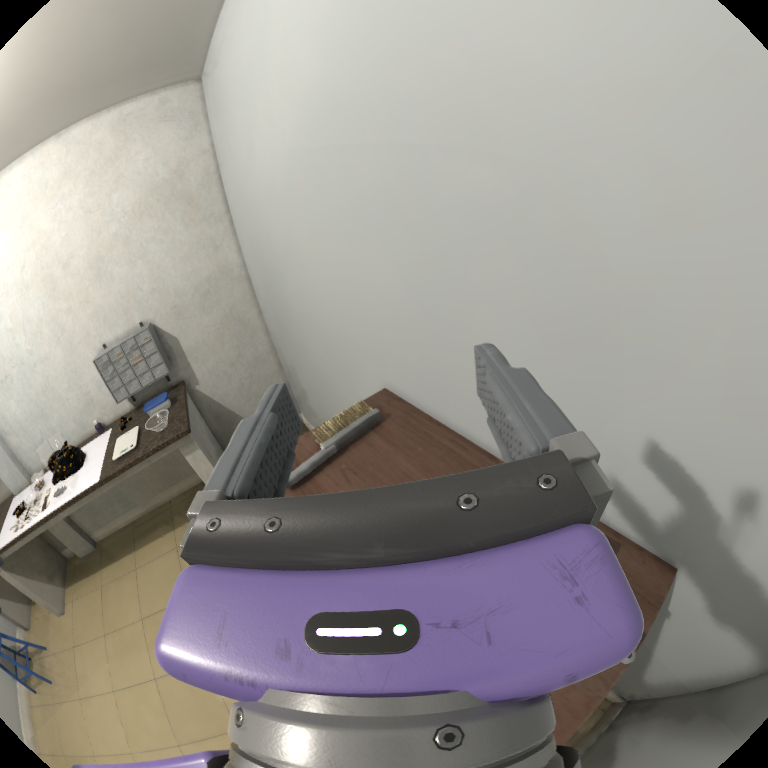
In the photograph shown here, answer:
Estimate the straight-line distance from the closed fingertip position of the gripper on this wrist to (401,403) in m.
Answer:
0.62

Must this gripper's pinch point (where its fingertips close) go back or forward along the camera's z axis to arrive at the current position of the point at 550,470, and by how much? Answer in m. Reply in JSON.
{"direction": "back", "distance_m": 0.095}

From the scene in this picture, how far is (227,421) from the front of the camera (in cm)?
194.1

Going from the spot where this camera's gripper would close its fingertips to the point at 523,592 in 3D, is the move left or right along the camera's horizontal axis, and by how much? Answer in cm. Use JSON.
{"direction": "right", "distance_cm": 2.3}

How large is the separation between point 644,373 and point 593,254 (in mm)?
145

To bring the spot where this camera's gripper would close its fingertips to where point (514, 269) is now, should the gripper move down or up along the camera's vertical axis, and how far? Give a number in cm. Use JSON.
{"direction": "up", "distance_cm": 15.0}

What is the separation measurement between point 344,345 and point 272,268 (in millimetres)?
599

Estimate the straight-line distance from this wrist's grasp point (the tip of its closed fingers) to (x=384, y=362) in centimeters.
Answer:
62.4

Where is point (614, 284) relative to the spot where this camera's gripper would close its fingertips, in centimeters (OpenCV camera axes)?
(24.7, -10.8, 9.7)

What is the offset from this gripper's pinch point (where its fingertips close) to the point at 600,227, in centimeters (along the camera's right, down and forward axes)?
(22.5, -16.4, 7.9)

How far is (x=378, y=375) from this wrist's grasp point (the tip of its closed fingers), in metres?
0.69

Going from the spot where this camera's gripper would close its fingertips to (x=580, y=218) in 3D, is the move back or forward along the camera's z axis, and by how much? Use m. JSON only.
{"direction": "forward", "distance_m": 0.092}

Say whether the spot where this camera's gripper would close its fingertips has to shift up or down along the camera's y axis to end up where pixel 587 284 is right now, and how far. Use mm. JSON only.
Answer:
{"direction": "up", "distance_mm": 113}

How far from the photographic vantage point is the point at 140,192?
42.51 inches

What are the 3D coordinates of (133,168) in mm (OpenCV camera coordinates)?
(-1389, -1195, 985)

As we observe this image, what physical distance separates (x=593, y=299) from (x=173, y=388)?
2.02 m

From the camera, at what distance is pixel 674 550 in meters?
0.27

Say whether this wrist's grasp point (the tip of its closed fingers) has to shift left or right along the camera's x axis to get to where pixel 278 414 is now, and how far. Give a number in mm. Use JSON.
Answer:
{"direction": "left", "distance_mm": 48}

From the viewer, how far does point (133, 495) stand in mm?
1615

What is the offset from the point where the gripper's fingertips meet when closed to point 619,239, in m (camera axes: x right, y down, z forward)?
(0.239, -0.148, 0.068)
